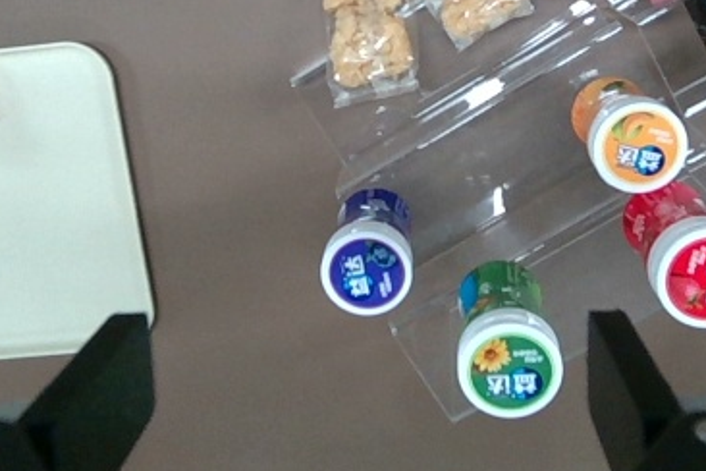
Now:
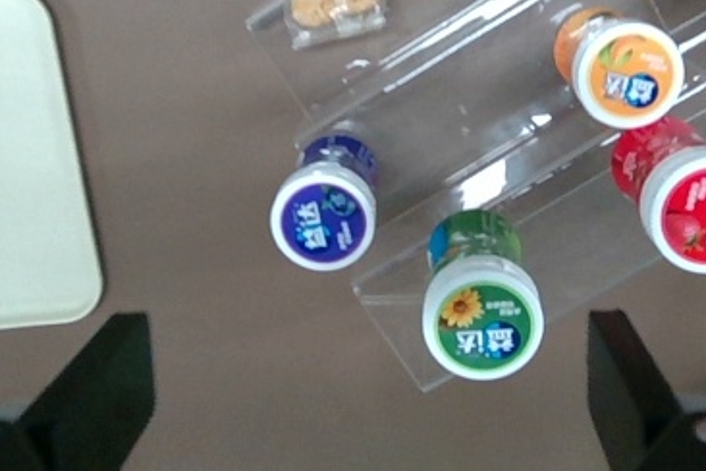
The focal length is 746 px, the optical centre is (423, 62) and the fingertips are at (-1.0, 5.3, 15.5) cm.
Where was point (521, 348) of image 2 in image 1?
[543, 390]
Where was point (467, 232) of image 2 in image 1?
[495, 284]
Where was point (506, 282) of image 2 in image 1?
[530, 334]
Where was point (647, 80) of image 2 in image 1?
[654, 151]
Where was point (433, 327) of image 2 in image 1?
[466, 371]
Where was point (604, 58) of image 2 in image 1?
[617, 132]
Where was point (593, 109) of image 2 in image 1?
[606, 176]
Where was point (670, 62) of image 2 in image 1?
[675, 136]
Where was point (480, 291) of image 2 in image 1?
[508, 341]
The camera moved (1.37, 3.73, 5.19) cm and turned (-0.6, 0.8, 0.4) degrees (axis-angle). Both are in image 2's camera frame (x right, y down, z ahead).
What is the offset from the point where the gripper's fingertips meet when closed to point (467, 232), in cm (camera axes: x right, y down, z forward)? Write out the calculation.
Match in image 1: (495, 284)
Lens distortion: small
With the camera's turn undone = (495, 284) rotated by (0.6, -0.8, -0.4) degrees = (486, 275)
Parallax in y = 275 − 232 = 43 px
Pixels from centre = 275 − 62 = 213 px
Depth = (focal length × move down − pixels from centre × move ahead) ÷ parallax = (746 × 3.73 − 213 × 5.19) ÷ 43 = (2782.58 − 1105.47) ÷ 43 = 1677.11 ÷ 43 = 39.0 cm
Right of the camera = (x − centre x) × depth ÷ focal length = (467 − 423) × 39.0 ÷ 746 = 2.3 cm
Down from the camera = (y − centre y) × depth ÷ focal length = (232 − 62) × 39.0 ÷ 746 = 8.9 cm
Offset = (right, down, depth) − fingertips = (2.3, 8.9, 39.0) − (-1.0, 5.3, 15.5) = (3.3, 3.6, 23.5) cm
Between the fingers? no
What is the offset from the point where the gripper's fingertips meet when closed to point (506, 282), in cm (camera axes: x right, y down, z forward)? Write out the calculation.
Match in image 1: (530, 334)
Lens distortion: small
With the camera's turn undone = (530, 334) rotated by (0.6, -0.8, -0.4) degrees = (521, 324)
Parallax in y = 324 − 282 = 42 px
Pixels from centre = 324 − 62 = 262 px
Depth = (focal length × move down − pixels from centre × move ahead) ÷ parallax = (746 × 3.73 − 262 × 5.19) ÷ 42 = (2782.58 − 1359.78) ÷ 42 = 1422.8 ÷ 42 = 33.9 cm
Right of the camera = (x − centre x) × depth ÷ focal length = (506 − 423) × 33.9 ÷ 746 = 3.8 cm
Down from the camera = (y − centre y) × depth ÷ focal length = (282 − 62) × 33.9 ÷ 746 = 10.0 cm
Offset = (right, down, depth) − fingertips = (3.8, 10.0, 33.9) − (-1.0, 5.3, 15.5) = (4.8, 4.7, 18.4) cm
Between the fingers? no
